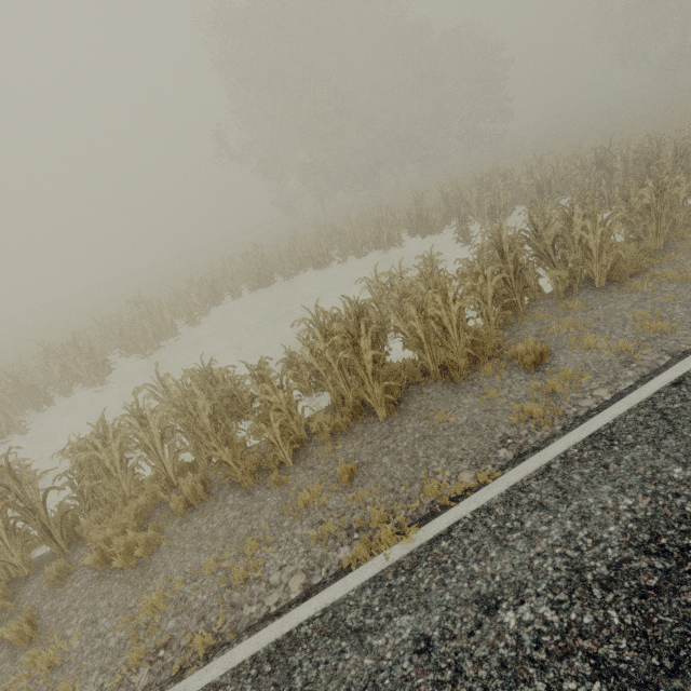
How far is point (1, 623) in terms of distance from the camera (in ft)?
15.3

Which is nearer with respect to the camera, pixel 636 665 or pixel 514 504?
pixel 636 665

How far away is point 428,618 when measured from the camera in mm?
3043

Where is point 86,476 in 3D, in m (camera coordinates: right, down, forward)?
(-4.64, 2.35, 6.20)

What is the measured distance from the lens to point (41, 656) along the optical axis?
408 cm

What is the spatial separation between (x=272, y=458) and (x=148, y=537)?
1.98m

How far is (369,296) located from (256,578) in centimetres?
1089

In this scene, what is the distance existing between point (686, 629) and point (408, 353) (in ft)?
22.4

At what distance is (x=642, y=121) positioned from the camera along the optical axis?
907 inches

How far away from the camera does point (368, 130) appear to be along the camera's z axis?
111ft

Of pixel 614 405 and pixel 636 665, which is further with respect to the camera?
pixel 614 405

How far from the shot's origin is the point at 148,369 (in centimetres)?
1394

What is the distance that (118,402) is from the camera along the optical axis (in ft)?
39.5

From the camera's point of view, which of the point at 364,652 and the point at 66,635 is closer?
the point at 364,652

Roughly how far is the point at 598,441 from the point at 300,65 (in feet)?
104

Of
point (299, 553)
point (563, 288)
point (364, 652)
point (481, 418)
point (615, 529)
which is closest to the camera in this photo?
point (364, 652)

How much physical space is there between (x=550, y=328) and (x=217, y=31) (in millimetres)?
30423

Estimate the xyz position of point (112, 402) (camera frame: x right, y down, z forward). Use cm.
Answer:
(-819, 199, 1216)

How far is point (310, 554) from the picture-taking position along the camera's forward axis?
412cm

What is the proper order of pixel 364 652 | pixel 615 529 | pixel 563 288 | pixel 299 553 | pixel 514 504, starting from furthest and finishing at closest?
pixel 563 288
pixel 299 553
pixel 514 504
pixel 615 529
pixel 364 652

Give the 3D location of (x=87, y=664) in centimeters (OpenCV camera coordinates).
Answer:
(-285, 354, 383)

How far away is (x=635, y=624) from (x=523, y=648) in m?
0.83

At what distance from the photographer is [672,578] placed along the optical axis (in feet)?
8.98
